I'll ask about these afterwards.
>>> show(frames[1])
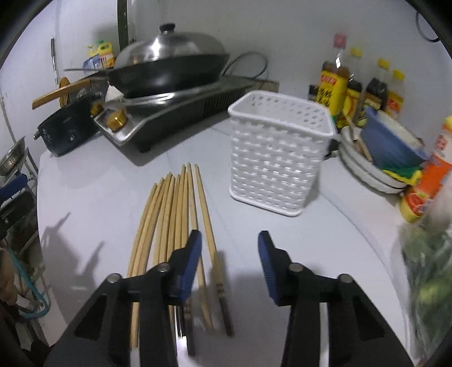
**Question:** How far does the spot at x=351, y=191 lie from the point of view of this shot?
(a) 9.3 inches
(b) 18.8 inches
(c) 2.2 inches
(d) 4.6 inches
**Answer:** a

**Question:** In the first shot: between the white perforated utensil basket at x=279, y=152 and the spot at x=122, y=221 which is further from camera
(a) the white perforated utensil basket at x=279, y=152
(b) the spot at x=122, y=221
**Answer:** b

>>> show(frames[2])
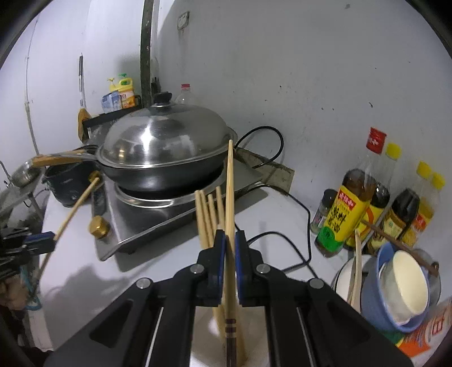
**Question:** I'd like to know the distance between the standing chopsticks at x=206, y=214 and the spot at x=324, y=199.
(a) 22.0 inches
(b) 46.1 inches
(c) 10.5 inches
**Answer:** c

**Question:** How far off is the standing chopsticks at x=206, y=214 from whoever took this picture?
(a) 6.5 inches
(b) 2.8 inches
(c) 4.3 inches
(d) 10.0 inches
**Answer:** a

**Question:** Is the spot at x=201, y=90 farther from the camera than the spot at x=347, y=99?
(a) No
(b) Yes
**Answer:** b

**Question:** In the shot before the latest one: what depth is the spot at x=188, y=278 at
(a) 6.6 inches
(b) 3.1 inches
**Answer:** b

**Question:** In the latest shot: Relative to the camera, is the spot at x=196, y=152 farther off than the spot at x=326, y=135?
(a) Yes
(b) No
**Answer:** b

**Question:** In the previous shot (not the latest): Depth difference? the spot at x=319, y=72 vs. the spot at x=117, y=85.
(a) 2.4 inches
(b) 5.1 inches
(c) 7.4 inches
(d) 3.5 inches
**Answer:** d

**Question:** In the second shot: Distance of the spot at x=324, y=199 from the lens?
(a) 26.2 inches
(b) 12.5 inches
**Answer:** b

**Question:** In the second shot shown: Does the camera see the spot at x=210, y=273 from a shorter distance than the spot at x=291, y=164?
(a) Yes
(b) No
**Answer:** a

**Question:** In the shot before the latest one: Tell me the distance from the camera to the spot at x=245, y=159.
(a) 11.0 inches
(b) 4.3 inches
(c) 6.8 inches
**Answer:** c

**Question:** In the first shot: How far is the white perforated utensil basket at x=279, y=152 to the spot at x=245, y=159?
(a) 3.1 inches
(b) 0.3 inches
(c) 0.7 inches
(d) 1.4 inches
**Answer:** d

